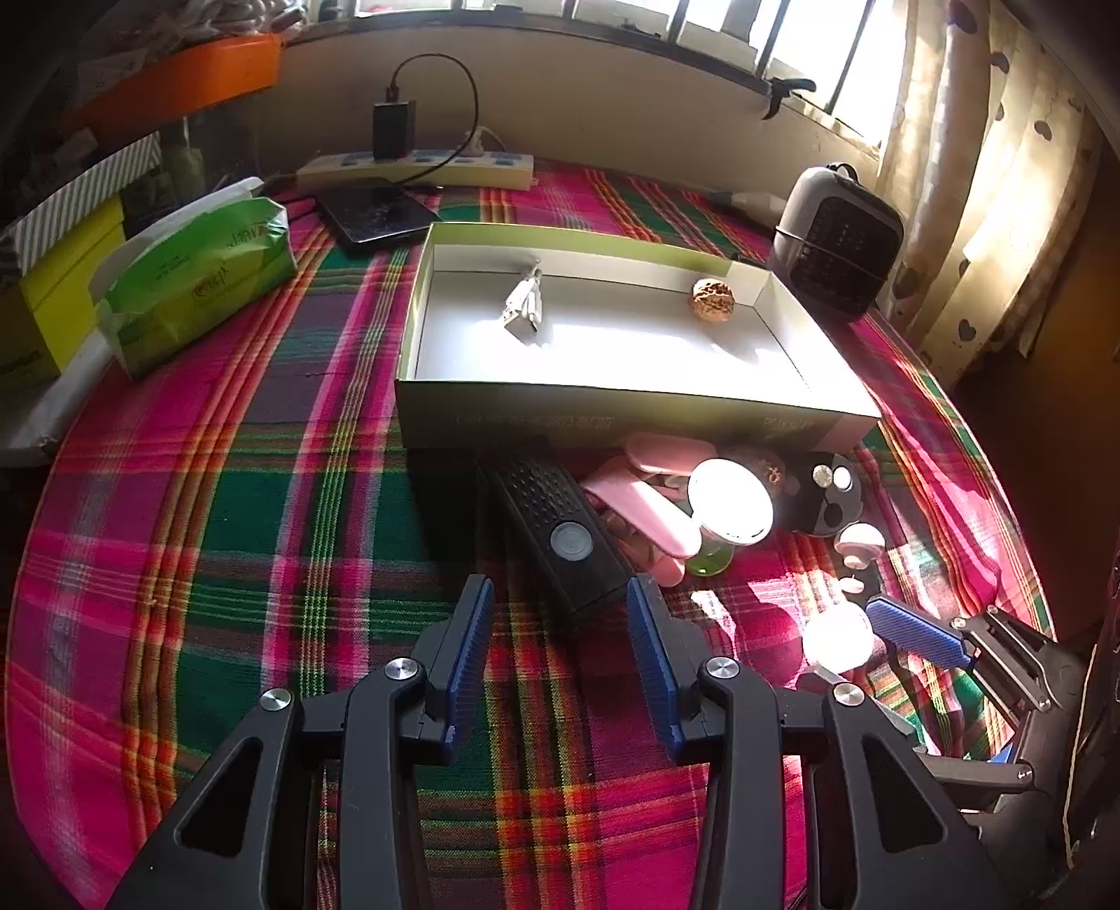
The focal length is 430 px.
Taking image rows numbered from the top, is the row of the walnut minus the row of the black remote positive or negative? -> negative
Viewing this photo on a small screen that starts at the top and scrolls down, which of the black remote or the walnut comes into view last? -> the black remote
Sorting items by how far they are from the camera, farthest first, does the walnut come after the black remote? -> no
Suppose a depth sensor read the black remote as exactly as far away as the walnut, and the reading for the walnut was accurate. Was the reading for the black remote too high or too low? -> too high
